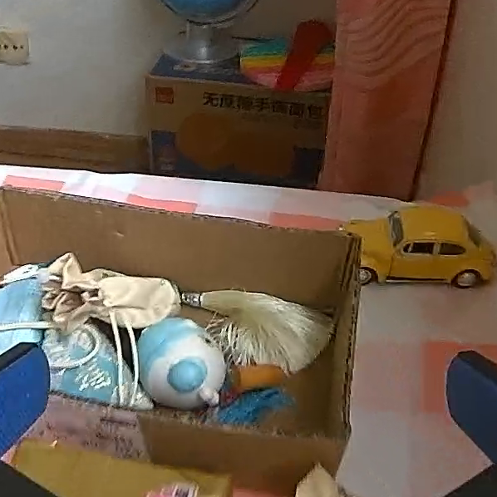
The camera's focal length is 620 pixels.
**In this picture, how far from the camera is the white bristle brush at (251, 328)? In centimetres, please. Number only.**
35.4

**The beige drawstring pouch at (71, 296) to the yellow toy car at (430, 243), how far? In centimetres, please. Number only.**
22.9

